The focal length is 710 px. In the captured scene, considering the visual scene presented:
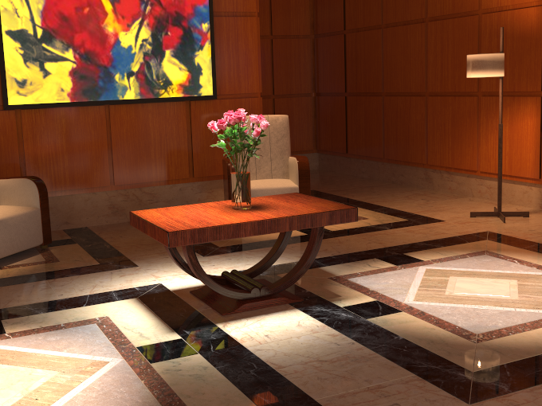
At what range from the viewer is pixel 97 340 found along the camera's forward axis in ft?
11.8

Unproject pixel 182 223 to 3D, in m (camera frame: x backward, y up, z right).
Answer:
(-3.84, -0.11, -0.49)

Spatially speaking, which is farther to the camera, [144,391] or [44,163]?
[44,163]

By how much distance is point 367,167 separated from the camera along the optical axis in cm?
909

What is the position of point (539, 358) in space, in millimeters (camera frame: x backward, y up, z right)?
(-3252, -698, 1202)

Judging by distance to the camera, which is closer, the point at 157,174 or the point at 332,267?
the point at 332,267

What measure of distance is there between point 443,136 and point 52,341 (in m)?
5.24

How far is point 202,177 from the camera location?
6997mm

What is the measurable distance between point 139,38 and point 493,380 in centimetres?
461

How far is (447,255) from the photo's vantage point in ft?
16.7

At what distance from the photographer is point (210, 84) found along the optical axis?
6812 mm

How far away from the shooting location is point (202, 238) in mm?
3710

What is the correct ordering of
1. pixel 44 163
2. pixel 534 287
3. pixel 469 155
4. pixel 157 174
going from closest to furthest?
pixel 534 287, pixel 44 163, pixel 157 174, pixel 469 155

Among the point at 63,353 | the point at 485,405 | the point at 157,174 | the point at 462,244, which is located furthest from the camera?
the point at 157,174

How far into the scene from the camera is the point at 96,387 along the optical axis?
3048 mm

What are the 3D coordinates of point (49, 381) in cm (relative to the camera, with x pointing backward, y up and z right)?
(-311, -80, -99)

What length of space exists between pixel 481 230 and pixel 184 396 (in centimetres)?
366

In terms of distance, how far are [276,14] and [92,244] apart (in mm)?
4944

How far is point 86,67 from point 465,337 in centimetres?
421

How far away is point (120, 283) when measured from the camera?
4.63m

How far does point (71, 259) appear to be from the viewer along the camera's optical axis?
531cm

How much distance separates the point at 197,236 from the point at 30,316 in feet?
3.76

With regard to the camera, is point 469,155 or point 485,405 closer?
point 485,405
